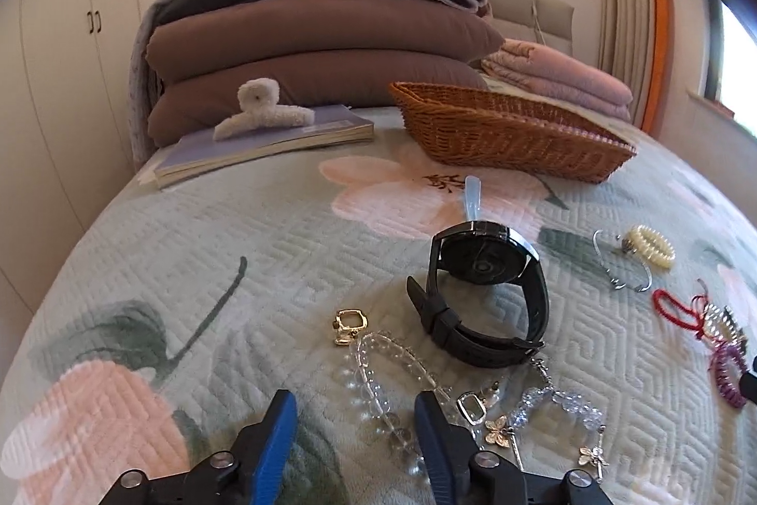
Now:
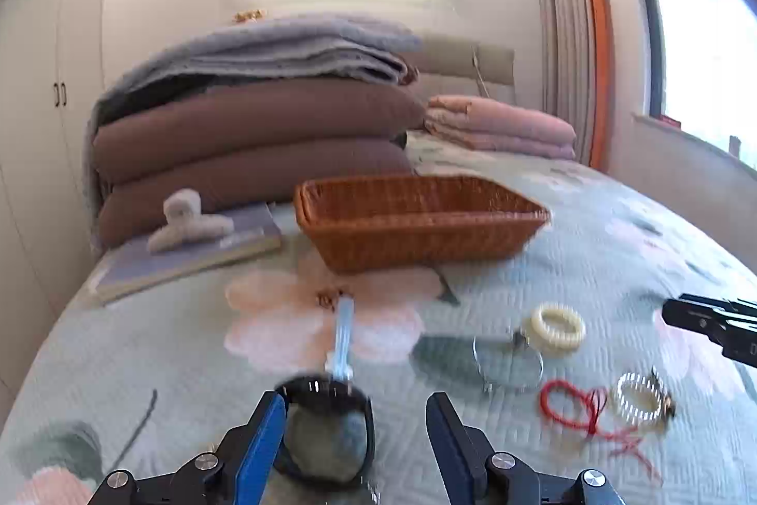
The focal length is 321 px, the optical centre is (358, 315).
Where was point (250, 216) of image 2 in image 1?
[329, 113]
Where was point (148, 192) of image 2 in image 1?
[211, 87]
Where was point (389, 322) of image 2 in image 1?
[509, 210]
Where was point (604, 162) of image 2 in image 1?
[655, 133]
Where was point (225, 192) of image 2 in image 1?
[301, 91]
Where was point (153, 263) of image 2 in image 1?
[222, 147]
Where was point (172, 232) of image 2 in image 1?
[246, 117]
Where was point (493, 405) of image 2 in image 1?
[621, 297]
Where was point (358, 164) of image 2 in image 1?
[438, 79]
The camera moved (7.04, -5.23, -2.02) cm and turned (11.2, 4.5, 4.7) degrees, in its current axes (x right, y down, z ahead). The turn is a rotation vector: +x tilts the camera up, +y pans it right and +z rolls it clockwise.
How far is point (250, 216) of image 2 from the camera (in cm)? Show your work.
Same point in image 1: (329, 113)
Lens distortion: too large to triangulate
Depth ≈ 45.3 cm
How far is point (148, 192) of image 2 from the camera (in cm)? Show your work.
Same point in image 1: (211, 87)
Lens distortion: too large to triangulate
Depth ≈ 43.8 cm
